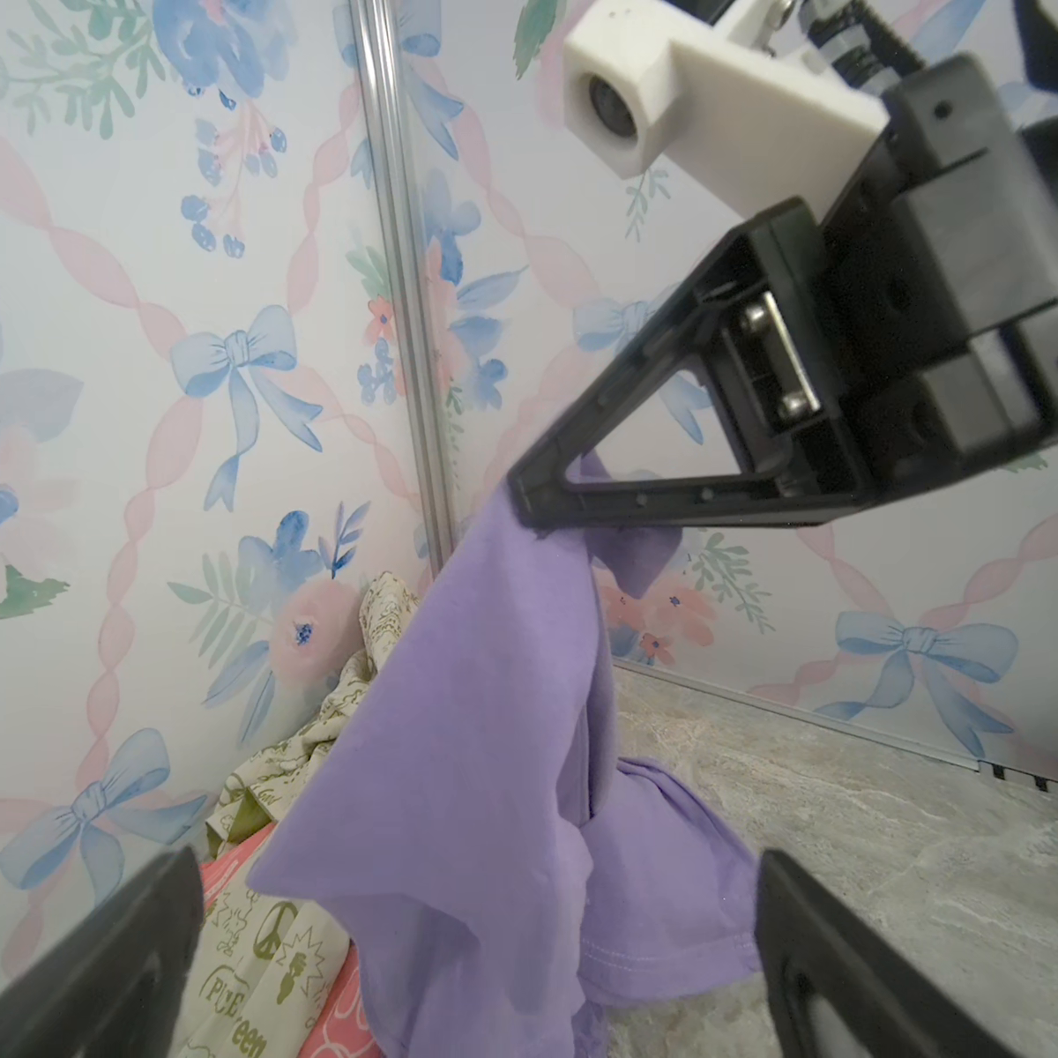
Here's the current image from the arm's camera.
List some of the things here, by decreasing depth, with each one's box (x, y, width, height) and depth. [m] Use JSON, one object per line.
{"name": "beige patterned cloth", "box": [205, 573, 213, 283], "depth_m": 0.524}
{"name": "beige patterned cloth", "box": [171, 841, 179, 217], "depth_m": 0.352}

